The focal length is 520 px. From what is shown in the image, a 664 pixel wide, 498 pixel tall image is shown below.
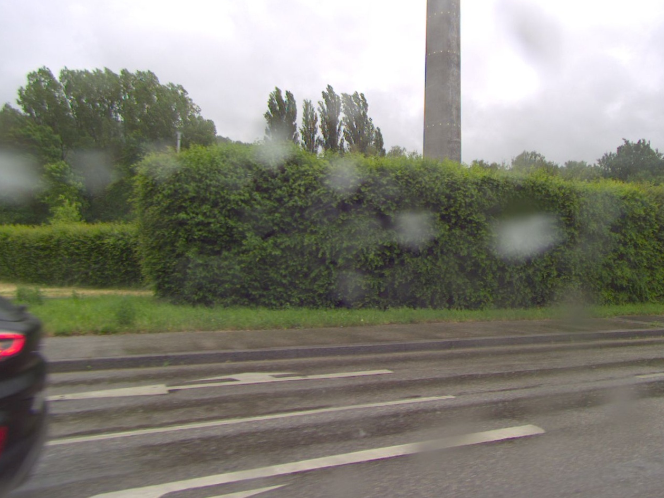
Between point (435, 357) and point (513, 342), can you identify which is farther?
point (435, 357)

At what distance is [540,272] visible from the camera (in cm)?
1475

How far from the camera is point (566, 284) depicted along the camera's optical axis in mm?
15286

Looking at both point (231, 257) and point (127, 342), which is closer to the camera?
point (127, 342)

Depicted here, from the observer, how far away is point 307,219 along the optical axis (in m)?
12.9

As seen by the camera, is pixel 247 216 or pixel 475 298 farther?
pixel 475 298

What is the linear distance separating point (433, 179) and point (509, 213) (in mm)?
2512

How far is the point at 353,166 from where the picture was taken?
1321 cm

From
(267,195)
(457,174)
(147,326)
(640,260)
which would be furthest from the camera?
(640,260)

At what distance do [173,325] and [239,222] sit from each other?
3.53 metres

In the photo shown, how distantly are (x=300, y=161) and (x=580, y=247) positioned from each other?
8841mm

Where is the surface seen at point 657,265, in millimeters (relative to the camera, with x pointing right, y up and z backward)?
(10908, -532, -16866)

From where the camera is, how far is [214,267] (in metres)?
13.0

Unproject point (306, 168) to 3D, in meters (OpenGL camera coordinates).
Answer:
(-0.63, 1.95, -13.16)

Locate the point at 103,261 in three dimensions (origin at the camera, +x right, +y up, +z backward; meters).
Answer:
(-9.44, -0.52, -22.02)

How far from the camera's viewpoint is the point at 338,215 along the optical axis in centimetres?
1304

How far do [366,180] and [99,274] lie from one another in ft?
46.3

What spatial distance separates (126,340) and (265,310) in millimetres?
2907

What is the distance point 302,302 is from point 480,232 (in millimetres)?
5059

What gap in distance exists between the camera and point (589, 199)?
15.5m

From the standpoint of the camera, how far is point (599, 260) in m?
16.2

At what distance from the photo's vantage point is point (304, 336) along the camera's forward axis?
12972mm

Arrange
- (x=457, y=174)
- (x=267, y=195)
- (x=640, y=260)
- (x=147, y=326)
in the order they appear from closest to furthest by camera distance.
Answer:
(x=147, y=326), (x=267, y=195), (x=457, y=174), (x=640, y=260)
